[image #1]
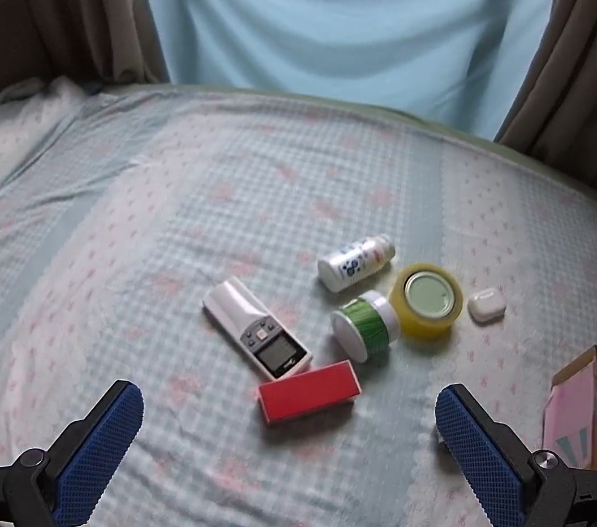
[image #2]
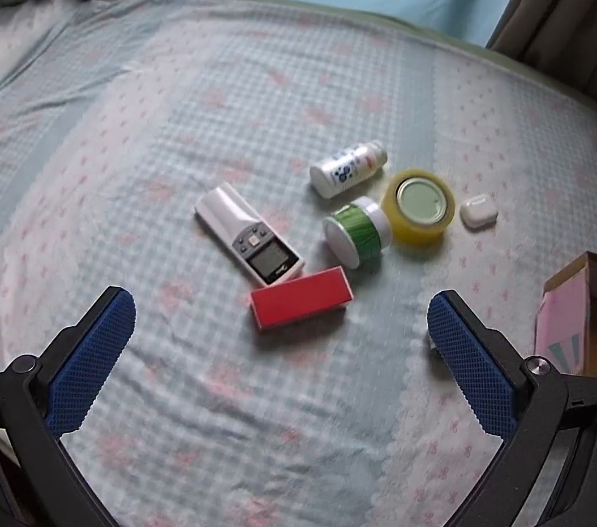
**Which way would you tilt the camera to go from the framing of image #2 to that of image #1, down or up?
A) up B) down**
A

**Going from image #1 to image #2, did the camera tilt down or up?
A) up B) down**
B

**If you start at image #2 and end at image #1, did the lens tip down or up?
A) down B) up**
B

